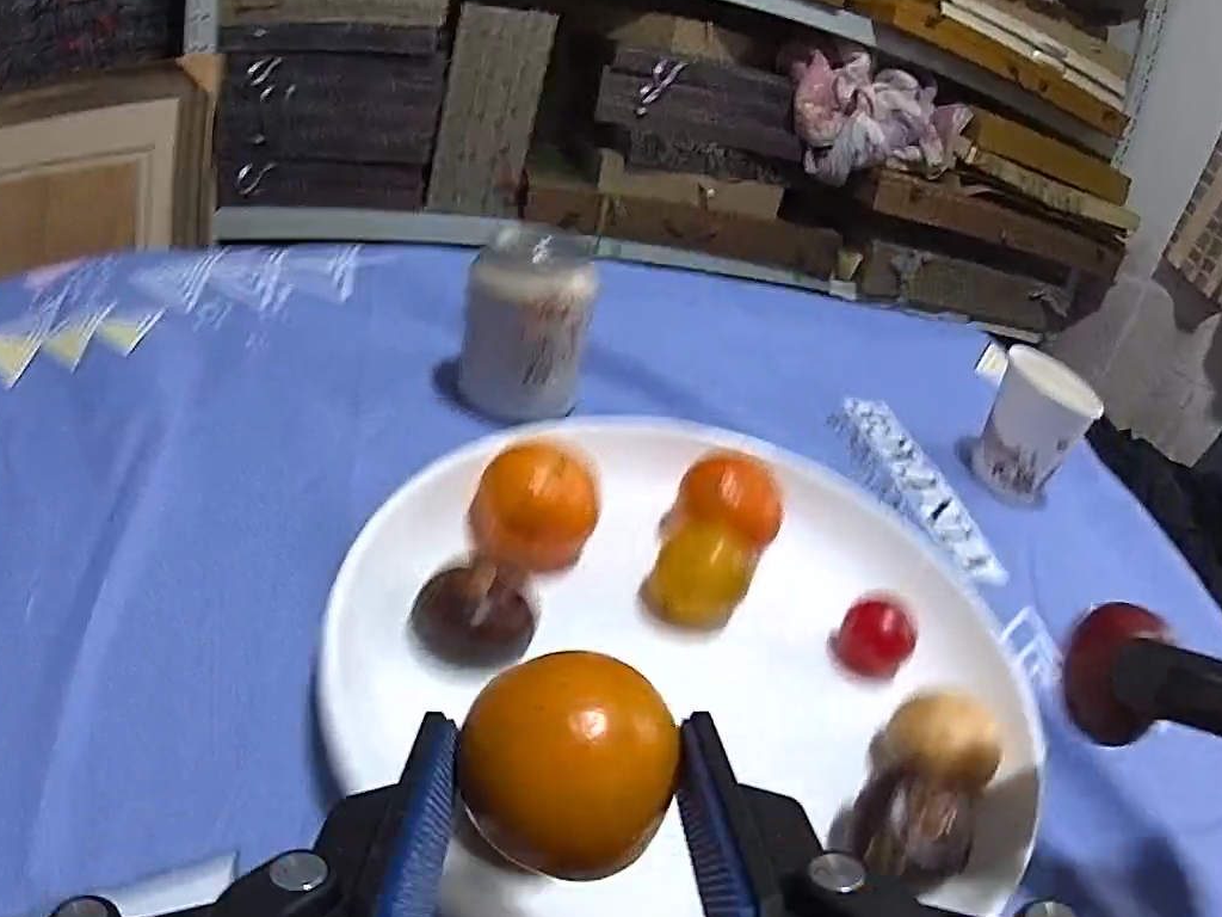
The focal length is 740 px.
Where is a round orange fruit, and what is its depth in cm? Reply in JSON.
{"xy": [568, 764], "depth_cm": 10.5}
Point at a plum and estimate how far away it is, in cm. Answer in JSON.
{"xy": [1094, 668], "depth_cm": 16.0}
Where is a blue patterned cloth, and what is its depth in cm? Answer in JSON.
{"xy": [97, 545], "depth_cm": 26.6}
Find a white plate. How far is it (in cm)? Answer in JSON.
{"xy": [384, 590], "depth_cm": 24.7}
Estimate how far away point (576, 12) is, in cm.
105.4
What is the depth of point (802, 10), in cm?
98.7
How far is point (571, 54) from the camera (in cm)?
111.6
